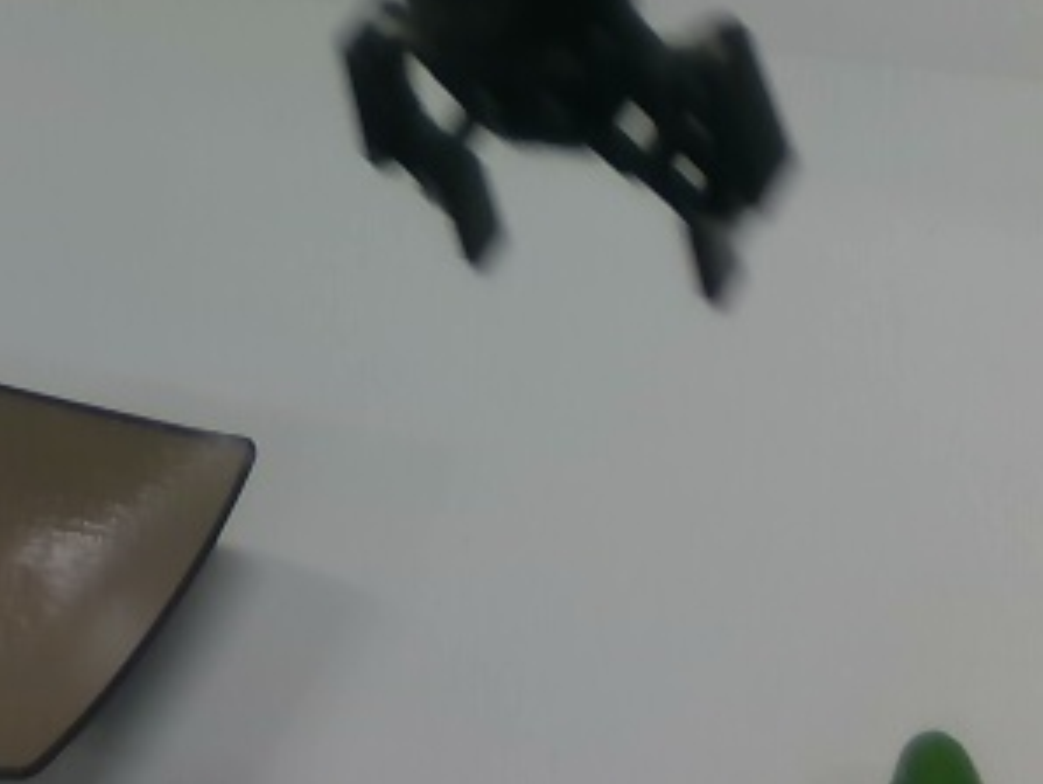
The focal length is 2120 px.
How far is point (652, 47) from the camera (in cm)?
66.9
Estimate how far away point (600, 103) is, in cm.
68.2
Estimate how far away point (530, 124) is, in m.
0.71
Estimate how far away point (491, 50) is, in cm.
65.7
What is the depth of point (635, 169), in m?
0.68
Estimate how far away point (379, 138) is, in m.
0.75
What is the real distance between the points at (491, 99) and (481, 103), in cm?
0.5
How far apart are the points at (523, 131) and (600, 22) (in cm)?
6.4
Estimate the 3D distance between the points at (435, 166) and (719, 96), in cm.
12.2
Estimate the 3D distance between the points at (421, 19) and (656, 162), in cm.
9.0
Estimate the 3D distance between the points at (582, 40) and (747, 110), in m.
0.06
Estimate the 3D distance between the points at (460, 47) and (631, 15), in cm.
5.6
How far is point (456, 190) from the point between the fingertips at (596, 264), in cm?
5.5
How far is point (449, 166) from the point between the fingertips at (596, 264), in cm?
6.4
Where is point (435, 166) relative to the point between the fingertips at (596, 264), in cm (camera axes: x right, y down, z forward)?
-5.7, -3.5, -0.6
